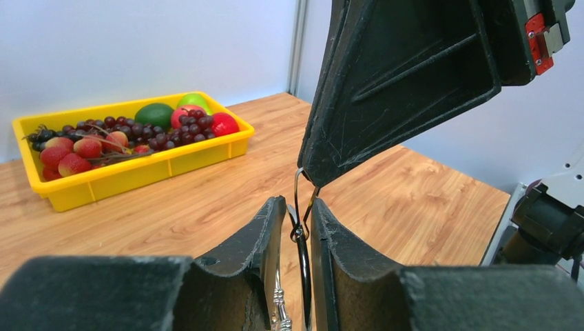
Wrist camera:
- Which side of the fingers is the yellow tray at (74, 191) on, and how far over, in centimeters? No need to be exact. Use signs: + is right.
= -33
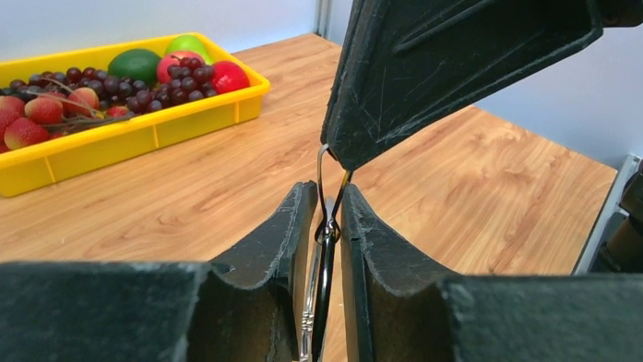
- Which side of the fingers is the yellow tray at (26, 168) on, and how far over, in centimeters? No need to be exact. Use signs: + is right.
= -33
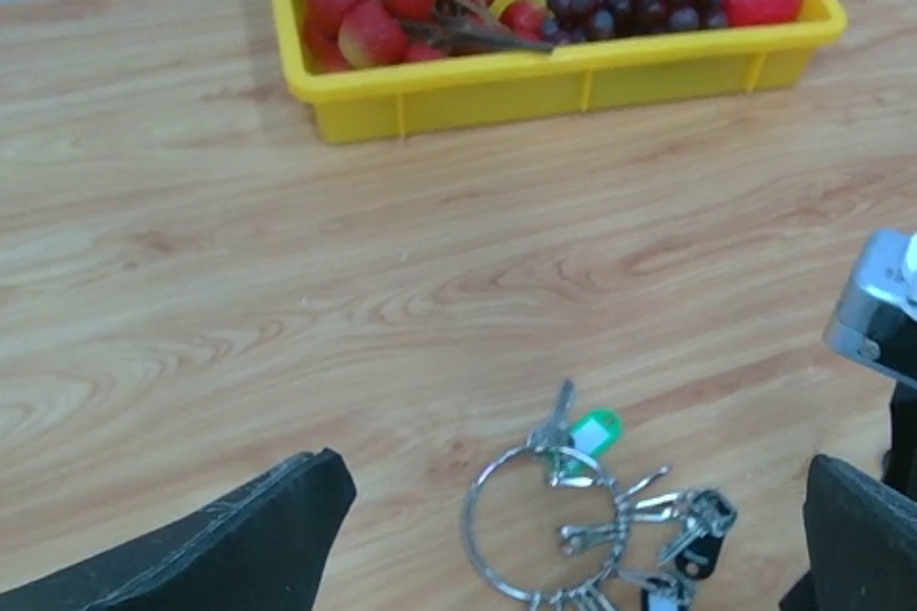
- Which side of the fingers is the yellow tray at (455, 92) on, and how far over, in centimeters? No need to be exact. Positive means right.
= -7
